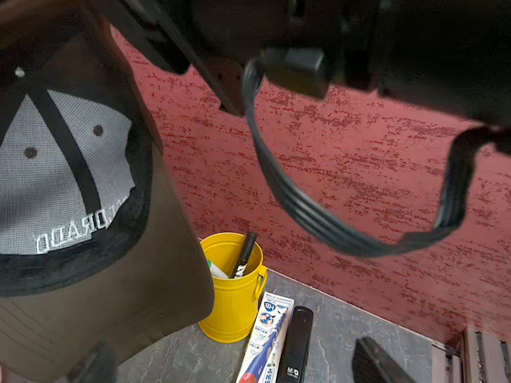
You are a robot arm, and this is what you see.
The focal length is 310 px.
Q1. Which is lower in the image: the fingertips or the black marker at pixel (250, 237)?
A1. In the image, the fingertips appear lower than the black marker at pixel (250, 237).

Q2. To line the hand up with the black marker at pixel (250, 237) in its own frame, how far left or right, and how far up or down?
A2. Move 2.5 cm right and 17.5 cm down.

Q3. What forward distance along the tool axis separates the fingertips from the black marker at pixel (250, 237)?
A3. About 29.4 cm.

